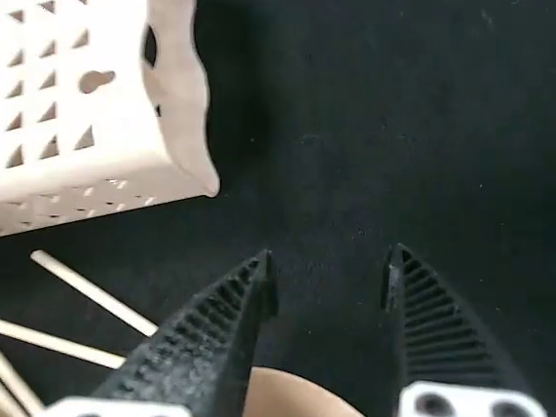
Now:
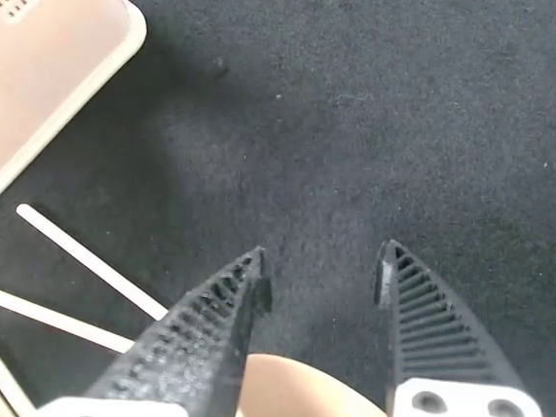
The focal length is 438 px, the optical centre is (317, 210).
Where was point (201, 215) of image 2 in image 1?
[191, 249]
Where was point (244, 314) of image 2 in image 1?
on the gripper
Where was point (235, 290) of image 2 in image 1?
on the gripper
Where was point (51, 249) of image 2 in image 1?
[62, 288]
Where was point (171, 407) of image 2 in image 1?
on the gripper
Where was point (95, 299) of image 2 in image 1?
[105, 329]
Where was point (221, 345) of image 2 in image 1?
on the gripper
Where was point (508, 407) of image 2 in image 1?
on the gripper
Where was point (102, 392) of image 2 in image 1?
on the gripper
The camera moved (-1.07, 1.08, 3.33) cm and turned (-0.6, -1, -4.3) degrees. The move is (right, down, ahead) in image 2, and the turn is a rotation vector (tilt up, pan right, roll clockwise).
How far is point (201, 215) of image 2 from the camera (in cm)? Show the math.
Match in image 1: (191, 249)
Lens distortion: small
Without the rotation = (191, 249) rotated by (0.6, 1, 4.3) degrees = (197, 235)
Parallax in y = 235 − 215 = 20 px
Pixels from centre = 235 − 210 = 25 px
Depth = (focal length × move down − pixels from centre × move ahead) ÷ parallax = (438 × 1.08 − 25 × 3.33) ÷ 20 = (473.04 − 83.25) ÷ 20 = 389.79 ÷ 20 = 19.5 cm
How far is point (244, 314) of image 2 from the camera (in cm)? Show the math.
Match in image 1: it moves with the camera, so can't triangulate
Depth ≈ 11.3 cm
